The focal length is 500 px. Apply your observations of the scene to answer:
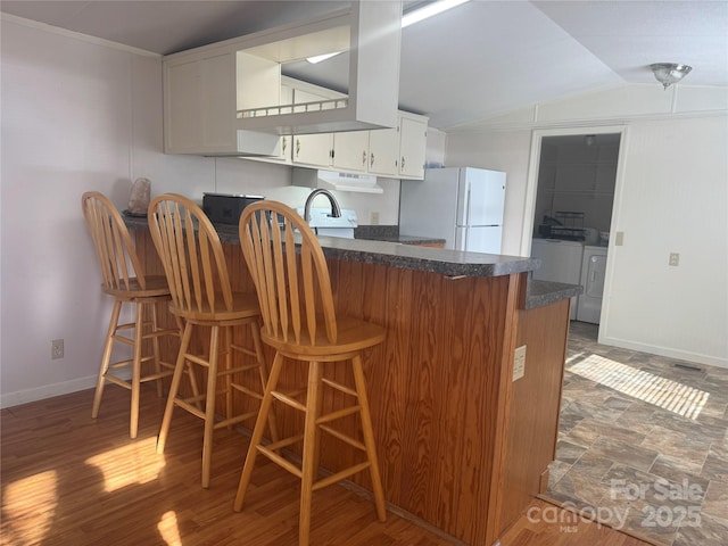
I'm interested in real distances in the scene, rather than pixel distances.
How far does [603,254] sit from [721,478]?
343cm

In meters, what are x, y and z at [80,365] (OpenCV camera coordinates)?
(-1.68, 0.55, 2.98)

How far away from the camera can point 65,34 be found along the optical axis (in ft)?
8.79

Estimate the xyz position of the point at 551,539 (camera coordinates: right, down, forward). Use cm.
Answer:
(68, 96, 182)

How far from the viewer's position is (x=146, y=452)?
228 cm

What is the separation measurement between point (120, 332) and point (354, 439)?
1915mm

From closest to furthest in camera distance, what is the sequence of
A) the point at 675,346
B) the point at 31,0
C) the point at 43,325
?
the point at 31,0, the point at 43,325, the point at 675,346

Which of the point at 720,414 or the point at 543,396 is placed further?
the point at 720,414

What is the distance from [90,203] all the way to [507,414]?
7.20 ft

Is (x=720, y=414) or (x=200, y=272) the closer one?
(x=200, y=272)

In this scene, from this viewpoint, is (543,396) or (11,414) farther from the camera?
(11,414)

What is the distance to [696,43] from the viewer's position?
2982mm

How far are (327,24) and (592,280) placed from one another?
438 cm

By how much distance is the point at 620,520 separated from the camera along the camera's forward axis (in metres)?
1.98

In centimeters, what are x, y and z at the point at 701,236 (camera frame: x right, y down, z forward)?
(281, -31, 420)

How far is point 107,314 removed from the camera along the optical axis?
3.05m

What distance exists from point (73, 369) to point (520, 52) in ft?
11.8

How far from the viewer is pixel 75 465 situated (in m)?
2.14

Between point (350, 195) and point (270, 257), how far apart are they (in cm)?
297

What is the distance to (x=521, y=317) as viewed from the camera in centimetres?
172

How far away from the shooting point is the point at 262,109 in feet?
8.83

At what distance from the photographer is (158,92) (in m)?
3.12

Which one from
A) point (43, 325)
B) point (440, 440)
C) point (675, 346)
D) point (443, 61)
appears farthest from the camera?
point (675, 346)
